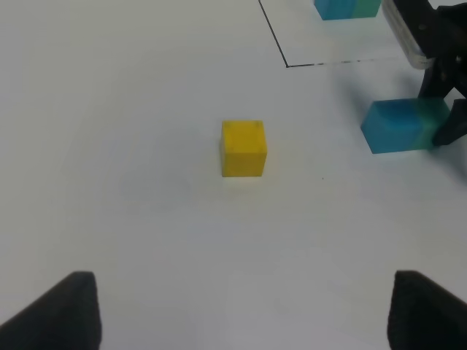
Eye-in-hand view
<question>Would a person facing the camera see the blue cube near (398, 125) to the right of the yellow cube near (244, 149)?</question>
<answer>no</answer>
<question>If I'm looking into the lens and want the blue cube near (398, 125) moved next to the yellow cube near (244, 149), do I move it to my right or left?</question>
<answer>right</answer>
